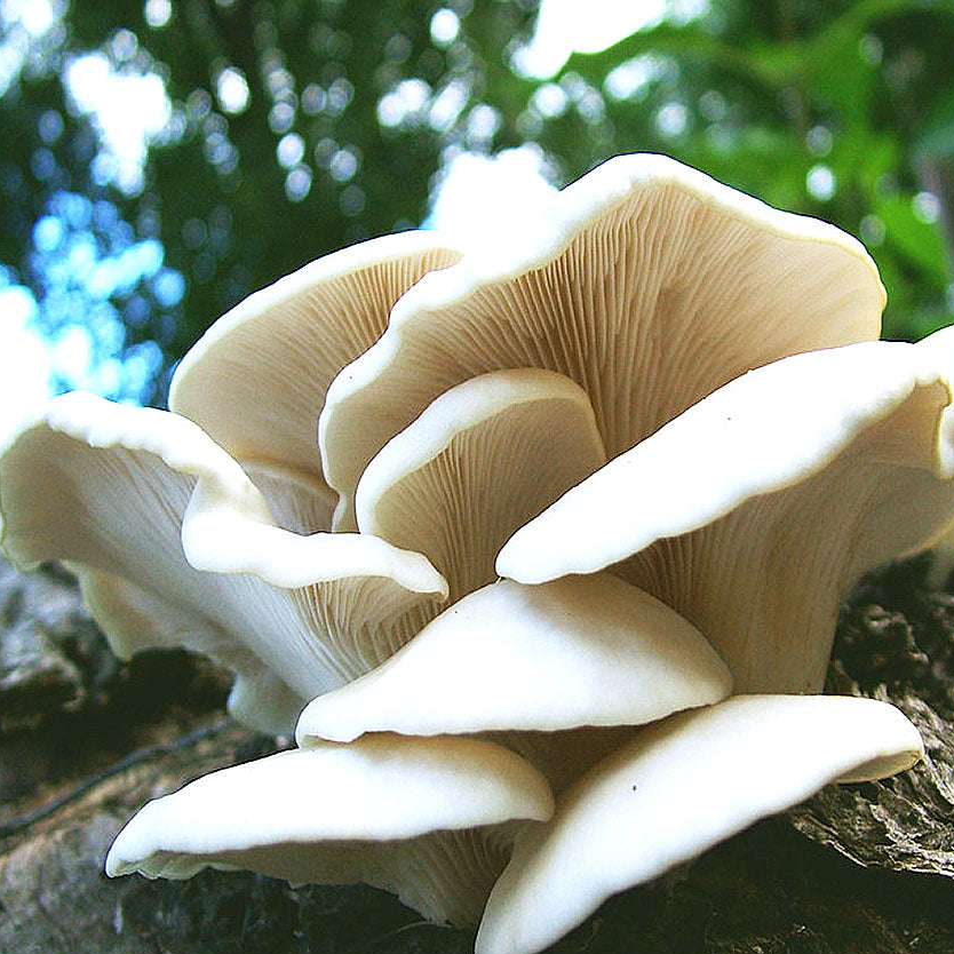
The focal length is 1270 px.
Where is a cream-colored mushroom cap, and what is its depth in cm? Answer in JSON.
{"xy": [613, 310], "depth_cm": 19.8}
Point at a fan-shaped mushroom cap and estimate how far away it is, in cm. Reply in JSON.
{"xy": [831, 478], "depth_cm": 19.0}
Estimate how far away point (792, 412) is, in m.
0.162
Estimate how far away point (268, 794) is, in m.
0.167
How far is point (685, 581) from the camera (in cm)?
20.3
